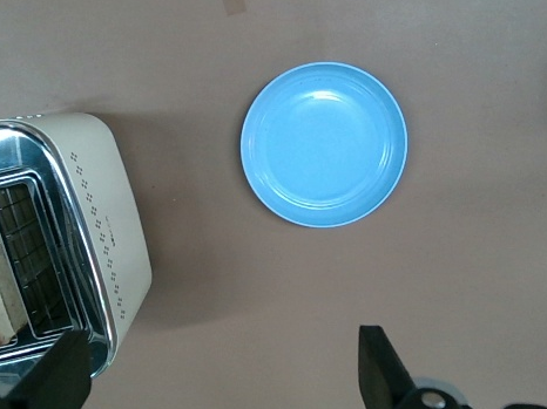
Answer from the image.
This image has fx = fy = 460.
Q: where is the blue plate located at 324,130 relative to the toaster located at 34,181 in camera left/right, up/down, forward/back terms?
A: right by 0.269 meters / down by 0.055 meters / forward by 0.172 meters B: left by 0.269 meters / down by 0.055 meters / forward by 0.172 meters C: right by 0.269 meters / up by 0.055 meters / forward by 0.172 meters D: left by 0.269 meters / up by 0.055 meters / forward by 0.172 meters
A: C
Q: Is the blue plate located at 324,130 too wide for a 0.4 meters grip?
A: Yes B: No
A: B
